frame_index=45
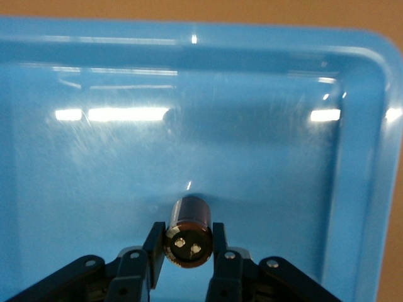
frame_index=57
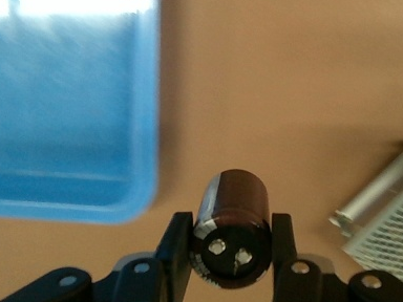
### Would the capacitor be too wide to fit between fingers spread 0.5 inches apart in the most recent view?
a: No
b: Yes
b: Yes

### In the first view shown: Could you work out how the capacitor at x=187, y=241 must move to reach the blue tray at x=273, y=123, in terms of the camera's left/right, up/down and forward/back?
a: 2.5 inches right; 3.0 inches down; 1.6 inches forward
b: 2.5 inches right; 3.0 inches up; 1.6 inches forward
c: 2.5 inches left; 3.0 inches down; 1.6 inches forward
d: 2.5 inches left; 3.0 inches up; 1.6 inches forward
b: 2.5 inches right; 3.0 inches up; 1.6 inches forward

